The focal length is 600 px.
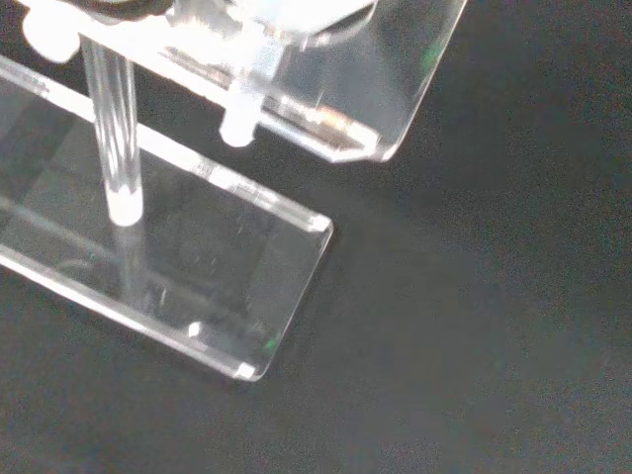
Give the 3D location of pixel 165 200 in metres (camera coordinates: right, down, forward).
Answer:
(-0.081, -0.020, 0.328)

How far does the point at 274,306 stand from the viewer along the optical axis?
317 mm

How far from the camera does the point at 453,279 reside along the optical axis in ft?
1.151

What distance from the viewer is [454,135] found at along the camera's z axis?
39.9 centimetres

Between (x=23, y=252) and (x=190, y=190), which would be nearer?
(x=23, y=252)

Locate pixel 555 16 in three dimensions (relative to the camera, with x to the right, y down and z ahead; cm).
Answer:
(18.7, -17.3, 47.6)

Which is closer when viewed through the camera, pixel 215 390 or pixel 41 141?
pixel 215 390

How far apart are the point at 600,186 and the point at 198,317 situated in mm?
282

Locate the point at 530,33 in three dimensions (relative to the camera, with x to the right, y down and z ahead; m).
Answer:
(0.162, -0.154, 0.461)

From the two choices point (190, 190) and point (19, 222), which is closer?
point (19, 222)

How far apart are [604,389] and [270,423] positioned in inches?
7.54

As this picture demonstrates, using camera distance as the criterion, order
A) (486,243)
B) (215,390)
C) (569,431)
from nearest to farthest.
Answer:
(215,390)
(569,431)
(486,243)

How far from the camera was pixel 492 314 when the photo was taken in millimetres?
347

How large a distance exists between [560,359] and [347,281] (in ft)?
0.424

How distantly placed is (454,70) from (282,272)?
204mm

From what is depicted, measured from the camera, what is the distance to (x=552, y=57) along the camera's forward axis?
45.5 centimetres

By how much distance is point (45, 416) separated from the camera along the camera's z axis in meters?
0.270

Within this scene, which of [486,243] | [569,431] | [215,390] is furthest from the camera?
[486,243]

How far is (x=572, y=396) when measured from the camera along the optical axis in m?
0.336

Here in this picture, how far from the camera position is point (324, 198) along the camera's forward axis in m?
0.354

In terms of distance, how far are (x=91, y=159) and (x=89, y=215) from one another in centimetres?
3.4

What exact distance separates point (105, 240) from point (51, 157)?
0.185 feet

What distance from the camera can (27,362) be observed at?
10.96 inches
